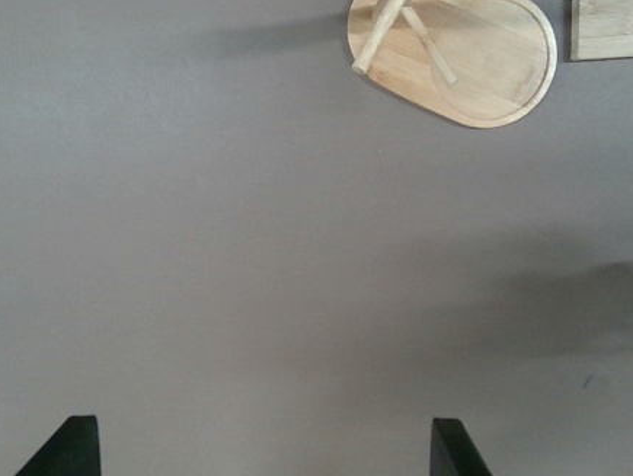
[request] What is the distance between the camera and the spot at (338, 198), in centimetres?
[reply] 61.8 centimetres.
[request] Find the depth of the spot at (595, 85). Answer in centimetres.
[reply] 59.5 centimetres.
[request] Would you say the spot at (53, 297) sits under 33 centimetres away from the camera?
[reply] No.
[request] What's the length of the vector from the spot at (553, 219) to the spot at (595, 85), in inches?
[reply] 5.7 inches.
